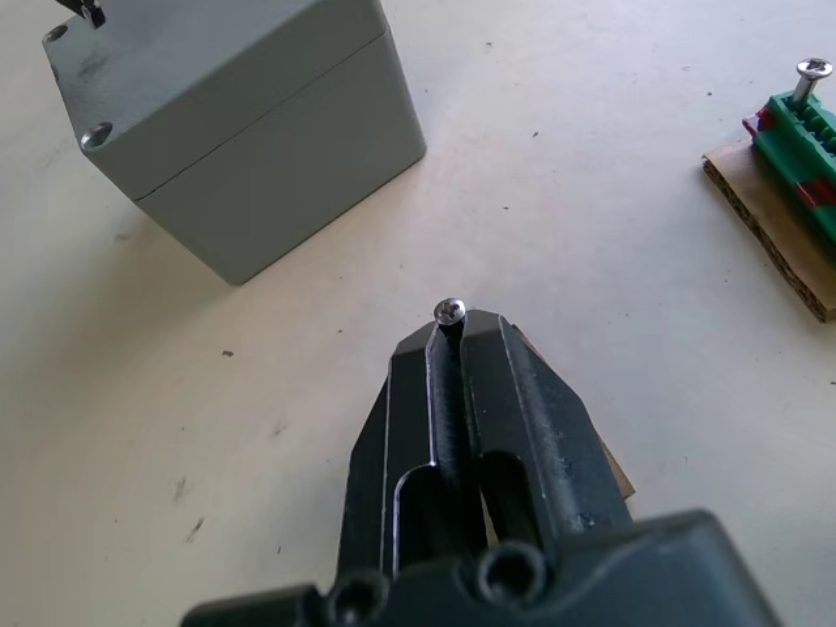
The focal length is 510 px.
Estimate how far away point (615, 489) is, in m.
0.061
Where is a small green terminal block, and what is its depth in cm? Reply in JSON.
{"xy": [793, 129], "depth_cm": 11.8}
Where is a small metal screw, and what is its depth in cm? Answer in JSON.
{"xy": [451, 310], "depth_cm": 10.6}
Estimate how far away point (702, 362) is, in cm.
10.5
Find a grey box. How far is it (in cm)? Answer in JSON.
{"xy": [244, 118], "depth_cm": 11.9}
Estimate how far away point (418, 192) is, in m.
0.152
